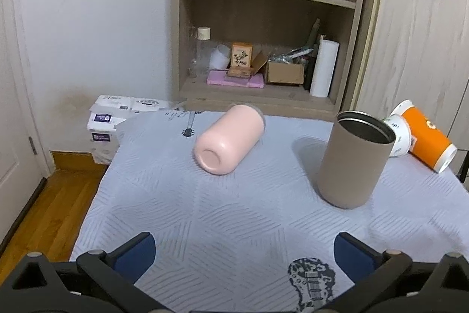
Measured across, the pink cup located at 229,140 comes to 60 mm.
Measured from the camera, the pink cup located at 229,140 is 344 mm away.
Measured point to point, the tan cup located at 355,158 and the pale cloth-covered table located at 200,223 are 181 mm apart.
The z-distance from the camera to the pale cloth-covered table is 298 mm.
